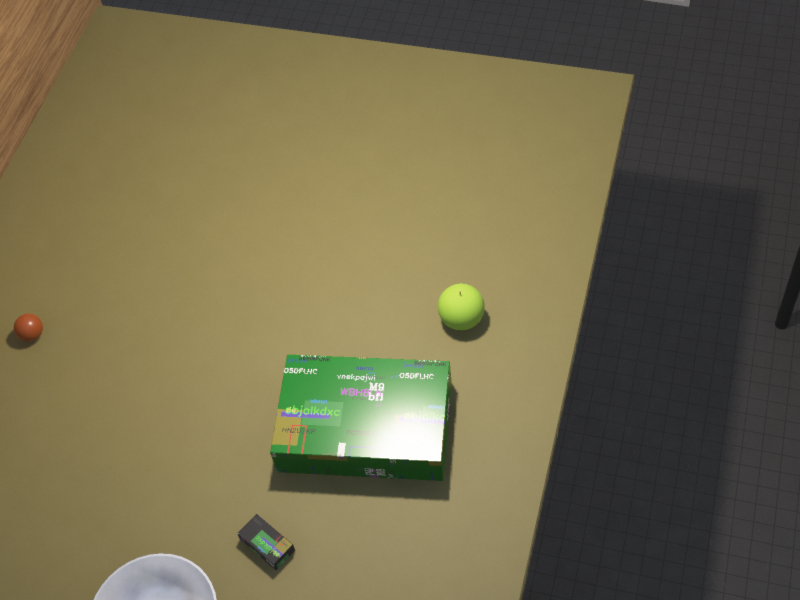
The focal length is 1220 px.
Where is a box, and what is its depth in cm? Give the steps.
Position in the image: (363, 417)
Endpoints: (277, 412), (447, 421)
Span in pixels = √((447 − 277)² + (421 − 412)²) = 170 px
Actual span ≈ 23.5 cm
Distance = focal length × actual span ÷ span in pixels = 1220 × 23.5 ÷ 170 = 168.6 cm
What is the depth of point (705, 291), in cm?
271.3
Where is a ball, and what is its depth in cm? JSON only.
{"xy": [28, 327], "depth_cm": 182.6}
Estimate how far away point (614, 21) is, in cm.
320.5
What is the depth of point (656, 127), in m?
2.99
